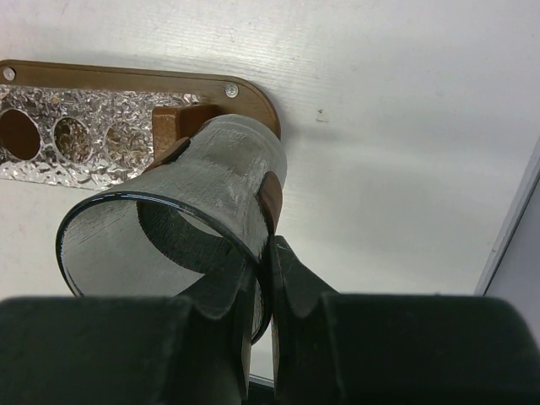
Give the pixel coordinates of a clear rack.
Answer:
[77,139]

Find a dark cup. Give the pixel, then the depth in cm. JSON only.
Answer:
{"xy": [170, 245], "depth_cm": 16.7}

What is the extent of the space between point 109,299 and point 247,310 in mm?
55

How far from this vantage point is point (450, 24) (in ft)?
0.855

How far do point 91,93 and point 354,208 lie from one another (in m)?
0.241

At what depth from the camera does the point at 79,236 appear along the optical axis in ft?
0.398

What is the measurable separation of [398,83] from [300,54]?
8.7 cm

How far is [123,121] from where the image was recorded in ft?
0.772

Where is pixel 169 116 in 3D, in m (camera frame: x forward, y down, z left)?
(0.216, -0.056, 0.065)

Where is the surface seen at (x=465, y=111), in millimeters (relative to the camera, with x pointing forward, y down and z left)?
(277, -75, -166)

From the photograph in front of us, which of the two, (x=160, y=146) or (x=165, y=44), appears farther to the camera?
(x=165, y=44)

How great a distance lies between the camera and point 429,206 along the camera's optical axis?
12.08 inches

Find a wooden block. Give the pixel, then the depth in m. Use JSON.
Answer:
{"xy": [170, 126], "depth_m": 0.218}

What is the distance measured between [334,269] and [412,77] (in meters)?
0.194

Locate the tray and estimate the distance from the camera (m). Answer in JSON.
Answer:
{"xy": [245, 94], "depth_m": 0.279}

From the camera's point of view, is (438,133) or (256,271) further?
(438,133)

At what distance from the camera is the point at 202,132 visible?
0.177 metres

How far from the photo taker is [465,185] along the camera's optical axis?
0.295 metres

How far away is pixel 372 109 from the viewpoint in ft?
0.951

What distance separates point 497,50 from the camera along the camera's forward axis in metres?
0.260

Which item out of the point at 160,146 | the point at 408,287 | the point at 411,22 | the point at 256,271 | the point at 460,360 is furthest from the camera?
the point at 408,287
